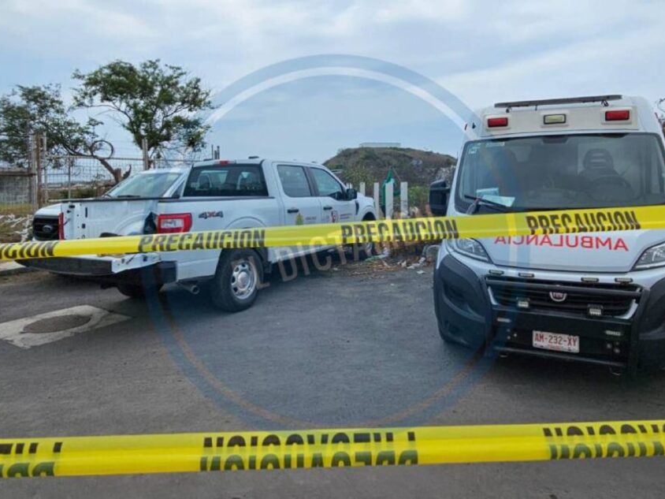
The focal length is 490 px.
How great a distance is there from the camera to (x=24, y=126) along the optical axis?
24.0 metres

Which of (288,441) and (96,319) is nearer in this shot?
(288,441)

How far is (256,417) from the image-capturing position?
332cm

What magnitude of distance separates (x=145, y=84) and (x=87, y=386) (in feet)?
74.5

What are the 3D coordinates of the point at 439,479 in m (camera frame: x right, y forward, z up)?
(0.57, 2.62, -1.23)

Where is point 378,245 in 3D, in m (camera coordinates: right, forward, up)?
(0.93, 9.90, 0.08)

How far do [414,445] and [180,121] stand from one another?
2450 cm

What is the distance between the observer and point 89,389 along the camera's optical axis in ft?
12.7

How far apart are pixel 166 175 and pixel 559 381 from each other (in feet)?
17.1

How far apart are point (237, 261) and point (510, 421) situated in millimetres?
3640

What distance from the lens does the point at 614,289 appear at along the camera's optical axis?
10.3ft

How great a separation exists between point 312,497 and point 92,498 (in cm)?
114

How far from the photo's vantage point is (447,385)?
376cm

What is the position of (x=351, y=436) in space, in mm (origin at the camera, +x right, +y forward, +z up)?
(75, 1992, -759)

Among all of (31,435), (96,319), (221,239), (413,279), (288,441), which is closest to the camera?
(288,441)

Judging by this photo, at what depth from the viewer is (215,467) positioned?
1.90 metres

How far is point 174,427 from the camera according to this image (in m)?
3.21

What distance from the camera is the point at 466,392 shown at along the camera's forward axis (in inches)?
143

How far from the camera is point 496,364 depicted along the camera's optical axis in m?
4.07

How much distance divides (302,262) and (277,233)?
5699mm

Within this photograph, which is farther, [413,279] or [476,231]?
[413,279]

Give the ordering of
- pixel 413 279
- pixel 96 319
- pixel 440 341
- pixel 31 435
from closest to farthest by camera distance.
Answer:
1. pixel 31 435
2. pixel 440 341
3. pixel 96 319
4. pixel 413 279

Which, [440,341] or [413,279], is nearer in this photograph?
[440,341]
